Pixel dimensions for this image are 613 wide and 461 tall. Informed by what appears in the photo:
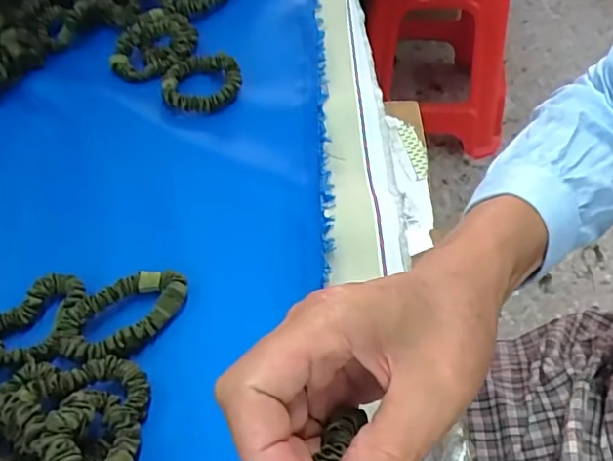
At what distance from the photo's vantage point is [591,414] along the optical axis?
0.385 m

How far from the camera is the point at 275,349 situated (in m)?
0.185

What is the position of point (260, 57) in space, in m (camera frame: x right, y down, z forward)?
(-0.041, -0.153, 0.482)

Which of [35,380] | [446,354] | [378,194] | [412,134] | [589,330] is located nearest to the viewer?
[446,354]

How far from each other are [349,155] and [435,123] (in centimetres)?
96.4

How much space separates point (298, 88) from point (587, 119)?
0.755 feet

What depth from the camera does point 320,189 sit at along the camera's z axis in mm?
383

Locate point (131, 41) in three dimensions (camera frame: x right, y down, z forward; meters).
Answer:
(-0.160, -0.172, 0.497)

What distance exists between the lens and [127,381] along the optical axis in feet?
1.018

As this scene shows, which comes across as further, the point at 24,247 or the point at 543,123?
the point at 24,247

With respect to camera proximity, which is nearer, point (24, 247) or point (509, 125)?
point (24, 247)

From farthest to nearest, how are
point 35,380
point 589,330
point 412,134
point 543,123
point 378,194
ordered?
point 589,330 → point 412,134 → point 378,194 → point 543,123 → point 35,380

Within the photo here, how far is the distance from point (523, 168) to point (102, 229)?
0.341 m

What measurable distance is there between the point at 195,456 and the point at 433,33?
1.488 metres

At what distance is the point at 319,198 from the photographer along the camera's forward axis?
1.244 feet

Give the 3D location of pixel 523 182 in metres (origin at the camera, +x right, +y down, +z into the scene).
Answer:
(0.118, -0.026, 0.296)

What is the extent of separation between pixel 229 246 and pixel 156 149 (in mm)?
100

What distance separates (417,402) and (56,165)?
0.391 meters

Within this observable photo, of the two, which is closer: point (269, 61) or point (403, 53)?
point (269, 61)

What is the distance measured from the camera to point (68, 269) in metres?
0.480

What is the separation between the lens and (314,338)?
18.8 cm

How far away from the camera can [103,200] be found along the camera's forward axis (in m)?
0.463

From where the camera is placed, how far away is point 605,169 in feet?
1.045
